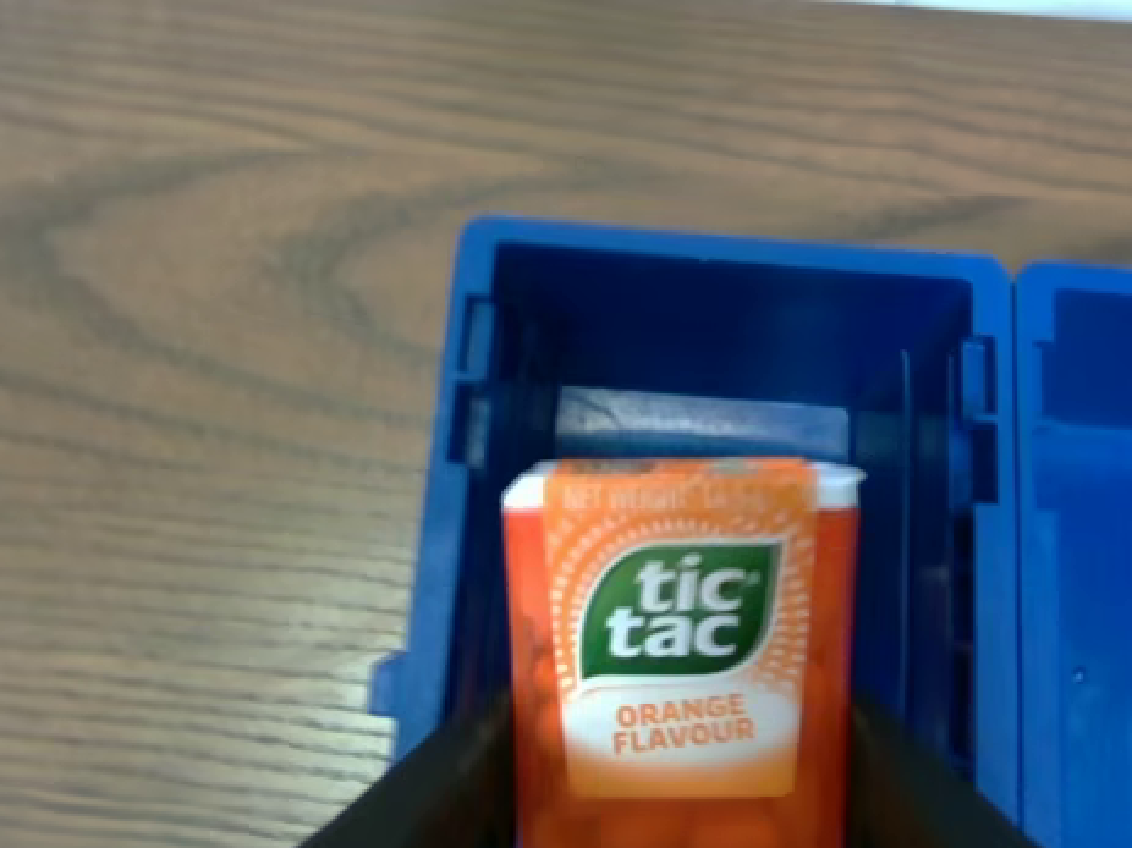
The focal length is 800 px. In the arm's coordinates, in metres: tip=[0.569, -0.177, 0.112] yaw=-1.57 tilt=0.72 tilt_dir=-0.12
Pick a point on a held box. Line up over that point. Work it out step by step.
Held box: at (680, 621)
Spot straight below the gripper: (664, 735)
Error right in the image ≈ 0.001 m
Error up in the image ≈ 0.013 m
Image right, in the arm's axes = (cos(yaw), sin(yaw)) = (cos(-1.57), sin(-1.57)) = (0.001, -1.000)
Image up, in the arm's axes = (-sin(yaw), cos(yaw)) = (1.000, 0.001)
Move = error right × image right + error up × image up = 0.001 × (0.001, -1.000) + 0.013 × (1.000, 0.001) = (0.013, -0.001) m
New position = tip + move = (0.569, -0.177) + (0.013, -0.001) = (0.582, -0.178) m
Length of the move = √(0.013² + (-0.001)²) = 0.013 m
Lined up already (within 0.02 m)? 0.013 < 0.02, so yes
